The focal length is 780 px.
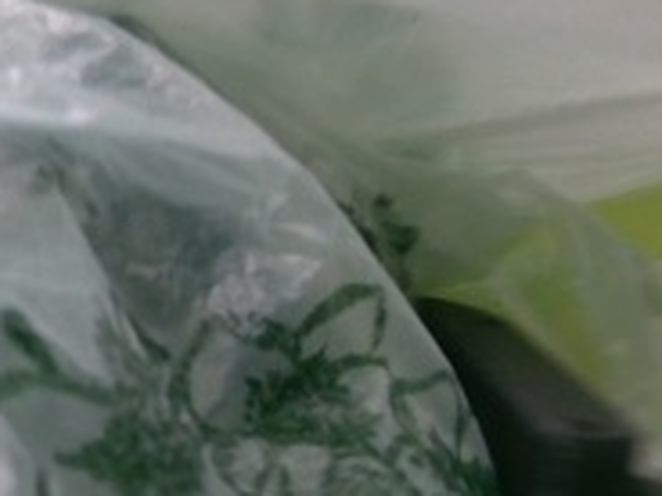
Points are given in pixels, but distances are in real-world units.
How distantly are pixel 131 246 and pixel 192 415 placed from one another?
0.052 ft

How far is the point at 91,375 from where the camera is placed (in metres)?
0.06

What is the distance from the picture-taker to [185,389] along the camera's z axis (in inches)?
2.58

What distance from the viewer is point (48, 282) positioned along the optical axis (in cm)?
6.0

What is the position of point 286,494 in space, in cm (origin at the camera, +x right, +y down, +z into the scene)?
(-0.4, 2.0, 6.4)

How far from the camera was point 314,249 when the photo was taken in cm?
7.3

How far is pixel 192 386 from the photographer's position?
6.6cm

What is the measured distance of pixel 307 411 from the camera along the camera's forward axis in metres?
0.07

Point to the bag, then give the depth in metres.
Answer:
(167, 469), 0.059 metres

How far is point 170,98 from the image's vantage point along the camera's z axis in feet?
0.23

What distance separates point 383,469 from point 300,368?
0.01 m

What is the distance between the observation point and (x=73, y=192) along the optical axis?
0.07 metres

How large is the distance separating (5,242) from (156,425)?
0.02 m

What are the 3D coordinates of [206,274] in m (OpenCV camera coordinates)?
(-0.011, 0.002, 0.070)
